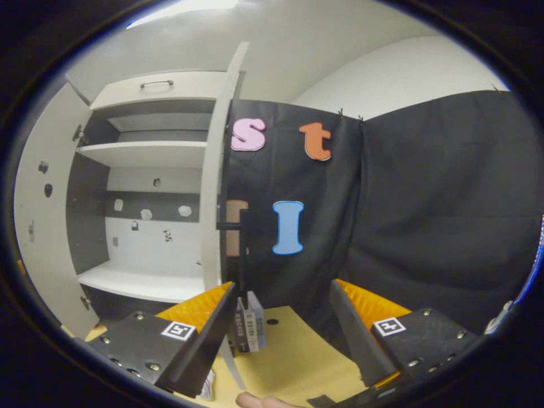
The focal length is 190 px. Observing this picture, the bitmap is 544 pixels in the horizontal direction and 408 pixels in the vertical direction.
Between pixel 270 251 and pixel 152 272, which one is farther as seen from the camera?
pixel 270 251

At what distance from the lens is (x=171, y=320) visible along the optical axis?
7.5 cm

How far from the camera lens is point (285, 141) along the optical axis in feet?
3.158

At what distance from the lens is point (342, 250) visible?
99.7 centimetres

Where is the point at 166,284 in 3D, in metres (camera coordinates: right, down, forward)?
(-0.331, 0.277, 0.445)

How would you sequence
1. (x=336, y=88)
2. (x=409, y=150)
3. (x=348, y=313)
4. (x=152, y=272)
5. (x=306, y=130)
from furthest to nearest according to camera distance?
(x=336, y=88)
(x=306, y=130)
(x=409, y=150)
(x=152, y=272)
(x=348, y=313)

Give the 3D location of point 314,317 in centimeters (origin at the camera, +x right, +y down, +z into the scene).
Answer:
(27.2, 85.9, 97.3)

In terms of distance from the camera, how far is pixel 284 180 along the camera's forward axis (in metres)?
0.945

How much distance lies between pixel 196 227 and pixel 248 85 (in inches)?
82.28

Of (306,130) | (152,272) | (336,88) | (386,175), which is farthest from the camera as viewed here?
(336,88)

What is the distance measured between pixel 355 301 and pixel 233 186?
85.1 centimetres

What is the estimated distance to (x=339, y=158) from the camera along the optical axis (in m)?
0.979

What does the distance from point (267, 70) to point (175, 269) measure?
2.167 meters

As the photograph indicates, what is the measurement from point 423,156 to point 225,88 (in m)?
0.905

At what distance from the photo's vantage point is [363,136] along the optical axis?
1002 mm

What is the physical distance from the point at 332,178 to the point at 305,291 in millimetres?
760

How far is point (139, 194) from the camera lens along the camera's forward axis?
22.71 inches

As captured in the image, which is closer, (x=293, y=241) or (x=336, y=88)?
(x=293, y=241)

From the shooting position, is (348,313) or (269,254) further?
(269,254)

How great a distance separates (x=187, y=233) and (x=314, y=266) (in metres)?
0.688

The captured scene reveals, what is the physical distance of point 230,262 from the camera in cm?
85.1

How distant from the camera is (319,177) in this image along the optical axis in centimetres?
97.7

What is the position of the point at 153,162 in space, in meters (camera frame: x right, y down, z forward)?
(-0.426, -0.168, 0.538)
